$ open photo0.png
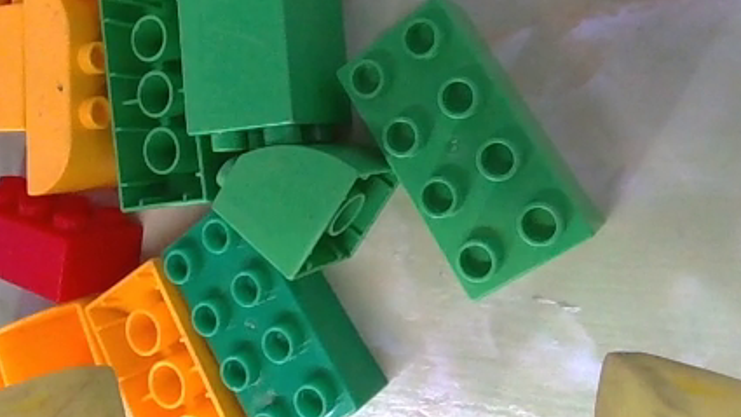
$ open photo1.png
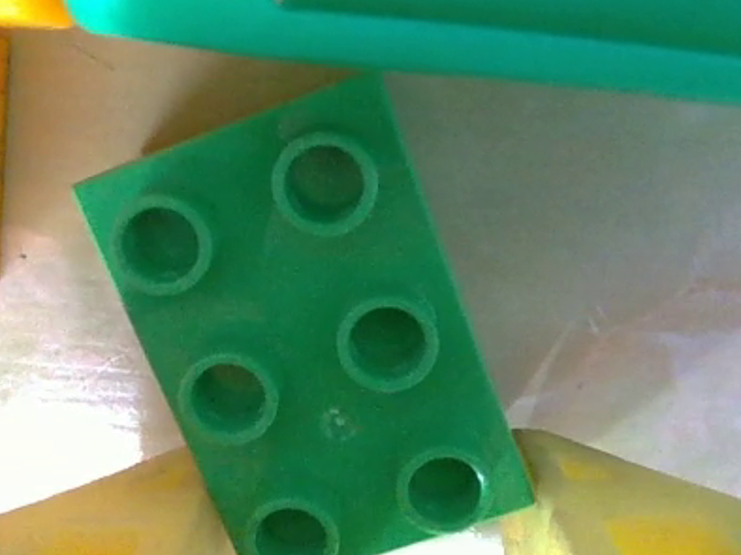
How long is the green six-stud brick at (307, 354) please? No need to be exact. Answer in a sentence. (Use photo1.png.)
The longest measurement of the green six-stud brick at (307, 354) is around 47 mm.
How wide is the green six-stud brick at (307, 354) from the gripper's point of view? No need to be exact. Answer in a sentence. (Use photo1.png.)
Width-wise, the green six-stud brick at (307, 354) comes in at 31 mm.
